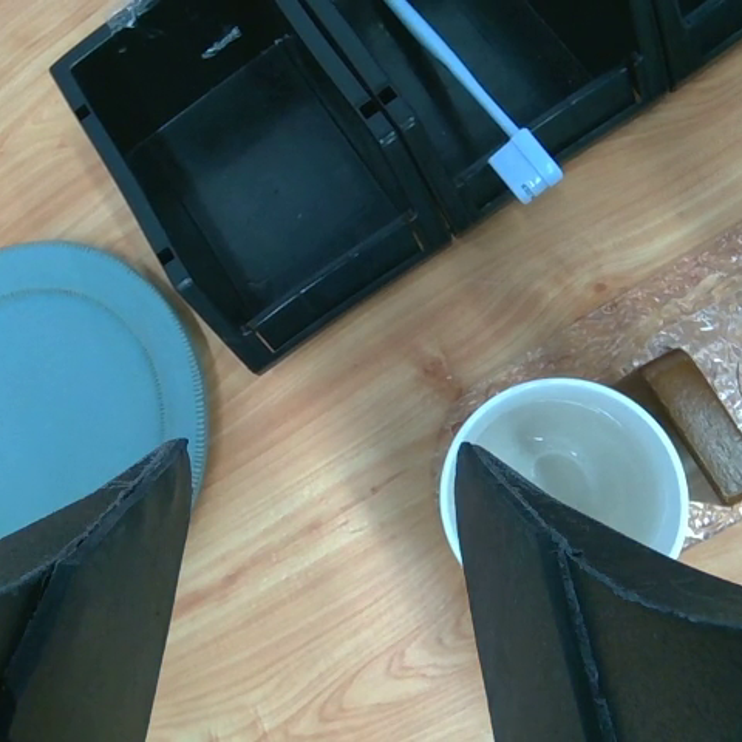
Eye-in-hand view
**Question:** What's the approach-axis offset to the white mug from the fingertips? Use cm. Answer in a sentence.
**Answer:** For the fingertips to be even with the white mug, the arm must advance 6.8 centimeters.

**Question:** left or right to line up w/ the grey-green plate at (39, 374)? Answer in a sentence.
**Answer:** The grey-green plate lies to the gripper's left.

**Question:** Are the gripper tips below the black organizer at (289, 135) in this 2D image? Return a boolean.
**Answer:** True.

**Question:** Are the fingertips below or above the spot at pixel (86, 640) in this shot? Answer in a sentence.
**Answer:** In the shot, the fingertips are above the spot at pixel (86, 640).

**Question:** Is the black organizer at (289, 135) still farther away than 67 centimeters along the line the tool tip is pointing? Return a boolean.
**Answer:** False

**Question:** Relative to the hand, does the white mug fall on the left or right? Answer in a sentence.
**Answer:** With respect to the fingers, the white mug is located on the right.

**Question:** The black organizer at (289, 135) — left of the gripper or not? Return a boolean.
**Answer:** True

